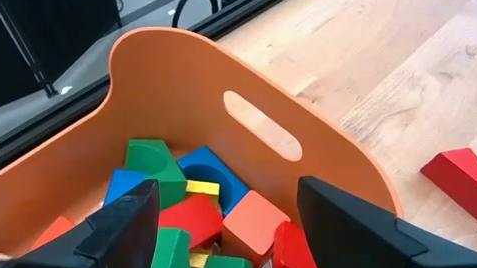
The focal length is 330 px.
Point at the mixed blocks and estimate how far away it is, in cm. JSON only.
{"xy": [193, 219], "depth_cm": 20.3}
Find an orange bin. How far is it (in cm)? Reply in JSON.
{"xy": [174, 78], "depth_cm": 21.7}
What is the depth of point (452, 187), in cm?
25.6
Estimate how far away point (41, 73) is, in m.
1.359
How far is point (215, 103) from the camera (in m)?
0.214
